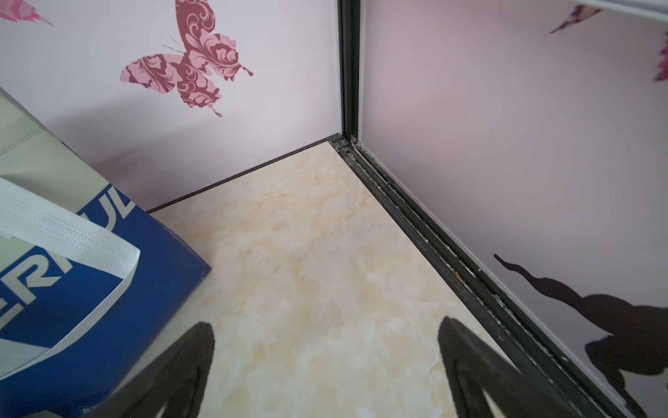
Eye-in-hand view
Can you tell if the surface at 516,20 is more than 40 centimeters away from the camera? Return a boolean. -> False
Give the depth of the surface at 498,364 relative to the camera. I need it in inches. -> 2.7 inches from the camera.
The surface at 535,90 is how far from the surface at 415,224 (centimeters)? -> About 23.1 centimeters apart.
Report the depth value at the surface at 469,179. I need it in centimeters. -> About 33.0 centimeters from the camera.
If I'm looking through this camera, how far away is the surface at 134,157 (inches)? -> Maybe 16.4 inches.
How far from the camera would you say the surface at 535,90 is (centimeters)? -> I'd say 22.1 centimeters.
